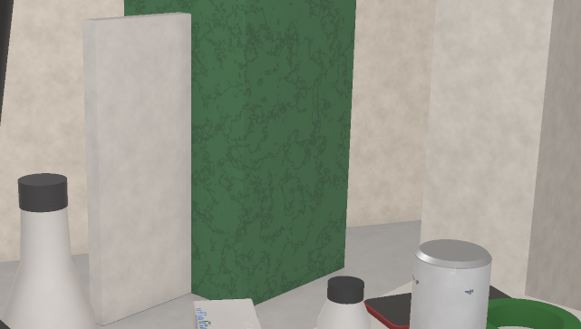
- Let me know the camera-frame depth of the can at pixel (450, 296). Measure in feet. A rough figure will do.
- Around 3ft
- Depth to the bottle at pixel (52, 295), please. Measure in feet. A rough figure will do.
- Around 2ft
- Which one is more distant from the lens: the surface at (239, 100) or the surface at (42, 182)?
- The surface at (239, 100)
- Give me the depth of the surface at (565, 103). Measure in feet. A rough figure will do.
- Around 9ft
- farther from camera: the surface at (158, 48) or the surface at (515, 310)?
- The surface at (158, 48)
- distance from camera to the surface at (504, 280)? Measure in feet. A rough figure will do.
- Around 9ft
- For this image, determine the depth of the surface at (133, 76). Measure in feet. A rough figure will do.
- Around 9ft
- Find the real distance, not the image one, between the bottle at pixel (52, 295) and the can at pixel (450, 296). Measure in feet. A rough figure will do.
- Around 1ft
